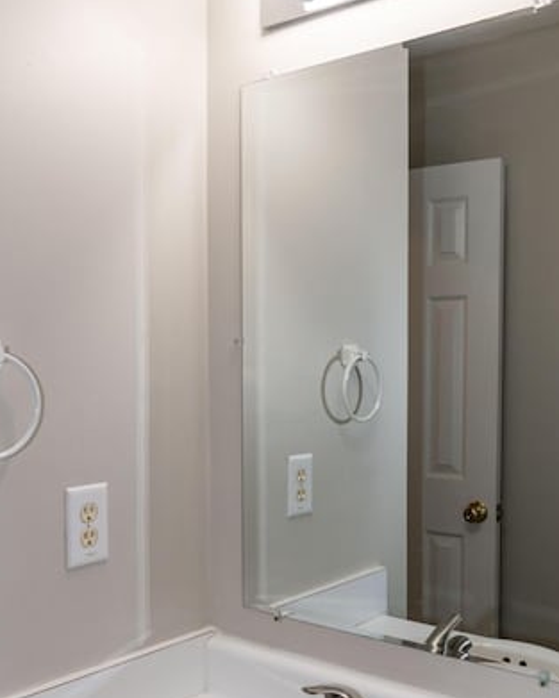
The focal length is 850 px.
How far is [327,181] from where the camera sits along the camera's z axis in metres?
1.40

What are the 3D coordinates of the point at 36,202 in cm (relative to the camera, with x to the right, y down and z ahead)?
(-33, -19, 120)

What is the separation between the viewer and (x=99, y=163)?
1299 millimetres

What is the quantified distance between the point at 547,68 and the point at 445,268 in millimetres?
269

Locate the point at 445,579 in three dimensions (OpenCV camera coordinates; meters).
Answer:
(0.24, 0.33, 1.18)

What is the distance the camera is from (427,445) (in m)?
1.22

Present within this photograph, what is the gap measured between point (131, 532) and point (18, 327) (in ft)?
1.19

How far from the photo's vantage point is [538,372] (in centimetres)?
112

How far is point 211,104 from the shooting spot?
4.96 feet

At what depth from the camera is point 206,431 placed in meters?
1.46

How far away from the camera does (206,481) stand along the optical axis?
1455 millimetres

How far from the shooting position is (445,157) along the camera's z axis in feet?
4.07

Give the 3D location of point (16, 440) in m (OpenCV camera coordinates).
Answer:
(-0.35, 0.12, 1.14)

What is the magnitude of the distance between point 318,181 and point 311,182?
0.01 meters

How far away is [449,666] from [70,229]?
2.66 ft

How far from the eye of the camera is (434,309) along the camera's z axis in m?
1.23

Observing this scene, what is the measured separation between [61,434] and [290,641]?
0.49 m

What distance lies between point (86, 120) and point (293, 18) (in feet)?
1.18

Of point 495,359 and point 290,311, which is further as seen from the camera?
point 290,311

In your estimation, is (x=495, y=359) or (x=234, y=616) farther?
(x=234, y=616)

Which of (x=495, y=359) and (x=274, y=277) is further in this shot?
(x=274, y=277)
